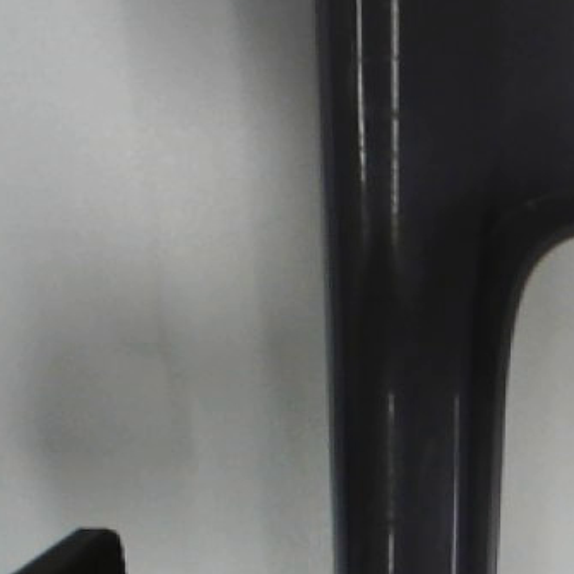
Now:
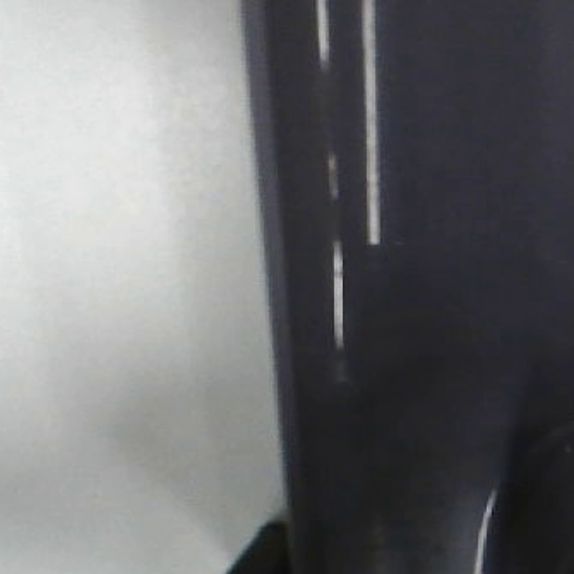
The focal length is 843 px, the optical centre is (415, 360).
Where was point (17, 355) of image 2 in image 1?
[120, 116]
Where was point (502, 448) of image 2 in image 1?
[479, 201]
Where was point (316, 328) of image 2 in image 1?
[342, 95]
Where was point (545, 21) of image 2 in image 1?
out of view
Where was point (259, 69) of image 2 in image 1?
out of view
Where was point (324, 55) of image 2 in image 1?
out of view
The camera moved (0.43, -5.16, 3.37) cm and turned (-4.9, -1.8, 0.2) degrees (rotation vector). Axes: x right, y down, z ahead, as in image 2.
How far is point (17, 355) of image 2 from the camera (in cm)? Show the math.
Match in image 1: (120, 116)
Lens distortion: small
With the camera's turn undone = (120, 116) rotated by (4.9, 1.8, -0.2) degrees = (140, 40)
Disparity in y = 40 - 355 = -315 px
Pixels from centre = 40 - 360 = -320 px
Depth = (focal length * move down - pixels from centre * move ahead) / disparity = (843 * (-5.16) - (-320) * 3.37) / (-315) = (-4349.88 - (-1078.4)) / (-315) = -3271.48 / (-315) = 10.4 cm
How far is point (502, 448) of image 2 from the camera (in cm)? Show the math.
Match in image 1: (479, 201)
Lens distortion: small
With the camera's turn undone = (479, 201) rotated by (4.9, 1.8, -0.2) degrees = (507, 124)
Disparity in y = 124 - 448 = -324 px
Pixels from centre = 124 - 360 = -236 px
Depth = (focal length * move down - pixels from centre * move ahead) / disparity = (843 * (-5.16) - (-236) * 3.37) / (-324) = (-4349.88 - (-795.32)) / (-324) = -3554.56 / (-324) = 11.0 cm
